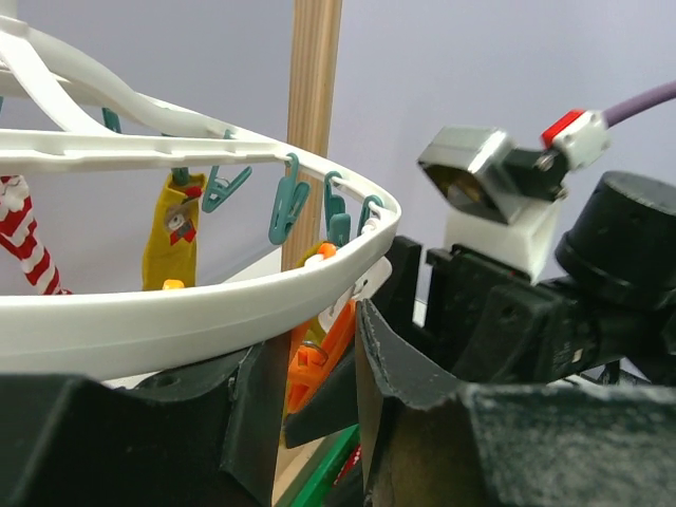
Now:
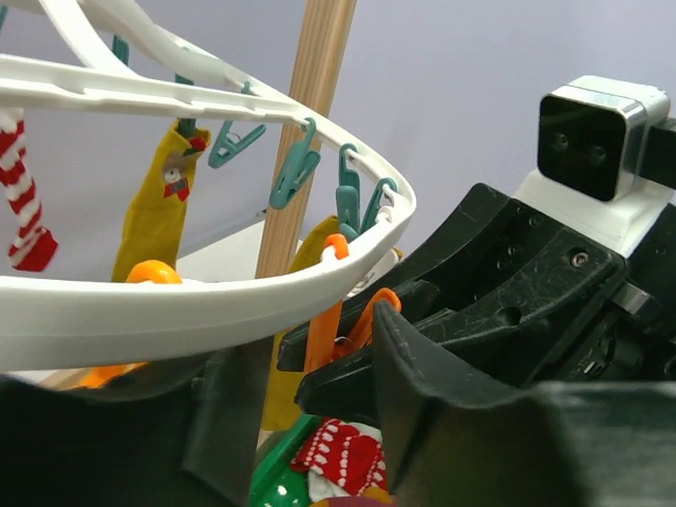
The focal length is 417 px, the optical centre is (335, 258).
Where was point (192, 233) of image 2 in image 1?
[207, 271]
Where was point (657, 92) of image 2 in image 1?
moved
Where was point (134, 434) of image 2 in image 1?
on the gripper
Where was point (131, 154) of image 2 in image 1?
[138, 207]
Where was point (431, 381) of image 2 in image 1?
on the gripper
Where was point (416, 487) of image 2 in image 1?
on the gripper
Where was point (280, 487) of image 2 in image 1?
out of view
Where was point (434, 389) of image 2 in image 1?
on the gripper
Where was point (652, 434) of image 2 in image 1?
on the gripper
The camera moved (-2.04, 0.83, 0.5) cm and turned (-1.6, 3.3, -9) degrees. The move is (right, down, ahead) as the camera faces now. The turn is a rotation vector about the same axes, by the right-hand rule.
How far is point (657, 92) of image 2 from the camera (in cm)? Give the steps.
Same point in image 1: it moved, so can't triangulate
Estimated depth ~ 15.9 cm
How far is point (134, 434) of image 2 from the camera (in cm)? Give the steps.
Same point in image 1: it moves with the camera, so can't triangulate
Estimated depth ~ 5.3 cm
